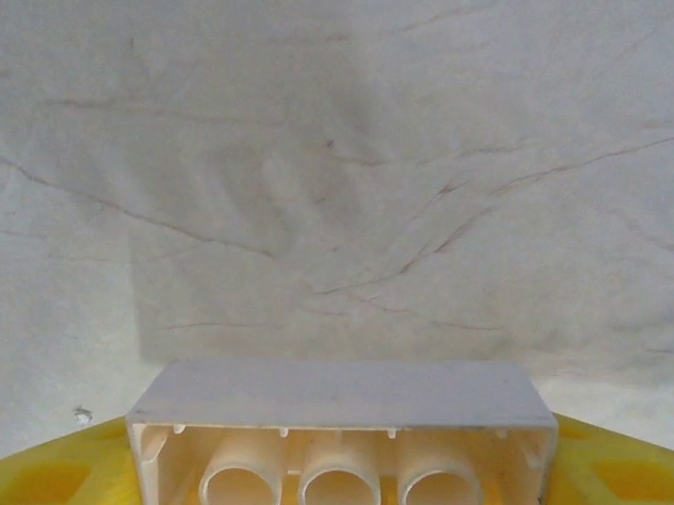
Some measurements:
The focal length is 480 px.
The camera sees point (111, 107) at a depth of 0.096 m.
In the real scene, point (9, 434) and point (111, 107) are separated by 0.085 m, point to point.
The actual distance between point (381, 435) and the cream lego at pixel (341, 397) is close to 0.010 m.
